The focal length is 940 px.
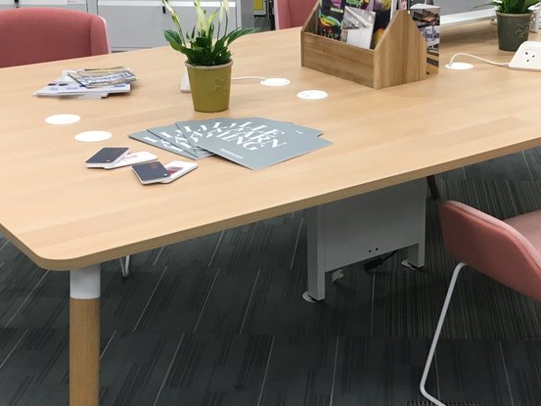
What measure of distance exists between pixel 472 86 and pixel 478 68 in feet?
0.80

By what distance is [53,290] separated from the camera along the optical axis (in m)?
3.40

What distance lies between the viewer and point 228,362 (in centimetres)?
290

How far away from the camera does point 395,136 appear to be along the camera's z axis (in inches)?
95.4

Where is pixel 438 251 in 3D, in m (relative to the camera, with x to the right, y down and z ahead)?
(0.66, 0.19, 3.61)

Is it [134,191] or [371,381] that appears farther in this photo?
[371,381]

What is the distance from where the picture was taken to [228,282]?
11.2 ft

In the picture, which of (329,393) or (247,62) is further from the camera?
(247,62)

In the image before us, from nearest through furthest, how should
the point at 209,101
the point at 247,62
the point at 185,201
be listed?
the point at 185,201 → the point at 209,101 → the point at 247,62

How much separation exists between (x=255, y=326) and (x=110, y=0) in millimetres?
2725

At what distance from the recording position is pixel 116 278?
3463 mm

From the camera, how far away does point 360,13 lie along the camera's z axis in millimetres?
2920

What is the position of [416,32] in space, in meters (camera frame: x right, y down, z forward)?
(0.45, -0.53, 2.90)

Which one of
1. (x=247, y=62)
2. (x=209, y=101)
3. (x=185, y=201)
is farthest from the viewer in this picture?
(x=247, y=62)

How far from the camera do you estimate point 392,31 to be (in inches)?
112

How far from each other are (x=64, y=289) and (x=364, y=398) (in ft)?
4.14

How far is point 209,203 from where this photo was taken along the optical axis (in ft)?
6.56

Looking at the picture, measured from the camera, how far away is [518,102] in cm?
271

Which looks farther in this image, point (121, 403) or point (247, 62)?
point (247, 62)

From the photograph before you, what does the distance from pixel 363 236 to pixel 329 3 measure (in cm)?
77

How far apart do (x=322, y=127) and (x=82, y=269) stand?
0.88 meters

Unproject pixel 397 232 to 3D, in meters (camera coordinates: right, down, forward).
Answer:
(0.43, 0.10, 3.15)

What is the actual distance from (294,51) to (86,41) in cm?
78
